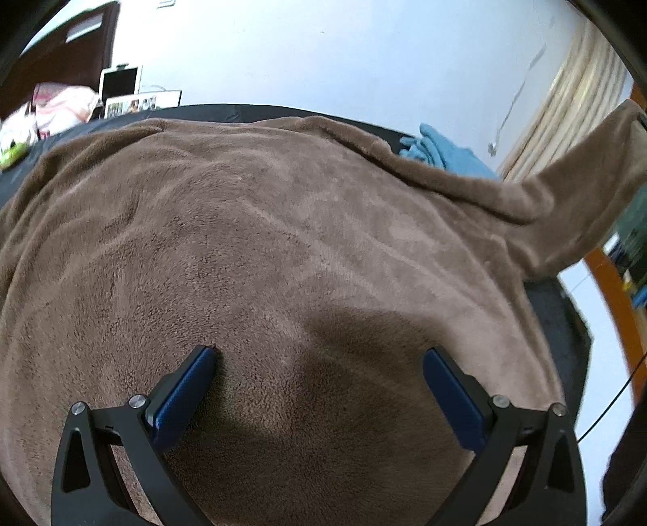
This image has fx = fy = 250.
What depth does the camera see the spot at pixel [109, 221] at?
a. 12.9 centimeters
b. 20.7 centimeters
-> a. 12.9 centimeters
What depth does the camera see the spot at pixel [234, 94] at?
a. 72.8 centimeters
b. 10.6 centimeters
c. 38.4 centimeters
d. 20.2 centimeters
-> a. 72.8 centimeters
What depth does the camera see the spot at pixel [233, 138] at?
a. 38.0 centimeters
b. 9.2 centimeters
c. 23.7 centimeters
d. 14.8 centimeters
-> c. 23.7 centimeters
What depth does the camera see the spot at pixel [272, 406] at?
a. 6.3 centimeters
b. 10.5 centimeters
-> b. 10.5 centimeters
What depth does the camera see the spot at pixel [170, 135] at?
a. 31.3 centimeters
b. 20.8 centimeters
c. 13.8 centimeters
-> b. 20.8 centimeters
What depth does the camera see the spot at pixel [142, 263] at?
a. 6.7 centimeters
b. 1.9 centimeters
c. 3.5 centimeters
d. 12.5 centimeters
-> d. 12.5 centimeters
